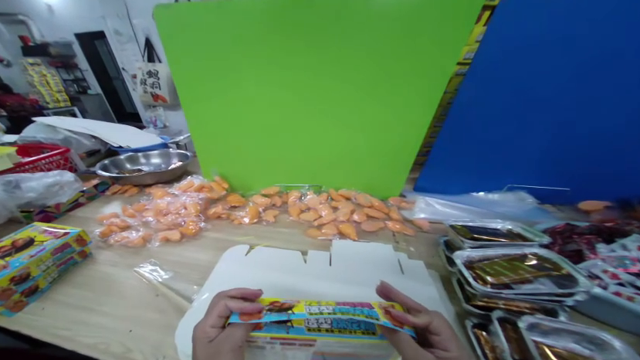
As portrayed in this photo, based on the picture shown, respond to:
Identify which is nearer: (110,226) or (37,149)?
(110,226)

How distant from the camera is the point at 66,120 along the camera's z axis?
0.911m

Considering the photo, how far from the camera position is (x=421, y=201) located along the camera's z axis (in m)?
0.730

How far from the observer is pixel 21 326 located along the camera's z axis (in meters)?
0.286

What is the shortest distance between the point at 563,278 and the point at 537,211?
1.508ft

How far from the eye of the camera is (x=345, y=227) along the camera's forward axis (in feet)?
2.021

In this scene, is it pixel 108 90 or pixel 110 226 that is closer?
pixel 110 226

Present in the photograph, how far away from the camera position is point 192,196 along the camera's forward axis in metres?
0.609

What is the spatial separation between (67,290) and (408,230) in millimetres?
789

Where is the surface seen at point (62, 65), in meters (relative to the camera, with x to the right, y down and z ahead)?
(-4.458, -2.683, 3.673)

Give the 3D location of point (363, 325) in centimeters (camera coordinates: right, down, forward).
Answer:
(4.7, 20.9, 25.7)

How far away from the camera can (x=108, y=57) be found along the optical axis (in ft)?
13.218

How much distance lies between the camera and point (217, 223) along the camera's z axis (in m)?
0.626

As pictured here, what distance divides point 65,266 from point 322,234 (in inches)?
23.38

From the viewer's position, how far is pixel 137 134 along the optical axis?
3.426 feet

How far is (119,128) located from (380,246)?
4.120 ft

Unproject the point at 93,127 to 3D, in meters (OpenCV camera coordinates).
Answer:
(-1.010, -0.318, 0.937)

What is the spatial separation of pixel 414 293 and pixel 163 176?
866 millimetres

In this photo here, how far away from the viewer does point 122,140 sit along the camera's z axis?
0.929 metres

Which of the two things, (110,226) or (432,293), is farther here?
(110,226)

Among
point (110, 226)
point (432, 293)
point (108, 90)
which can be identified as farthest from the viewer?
point (108, 90)

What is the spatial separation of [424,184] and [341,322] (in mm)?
715

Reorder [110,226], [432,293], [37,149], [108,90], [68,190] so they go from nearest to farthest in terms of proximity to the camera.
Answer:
[432,293]
[110,226]
[68,190]
[37,149]
[108,90]
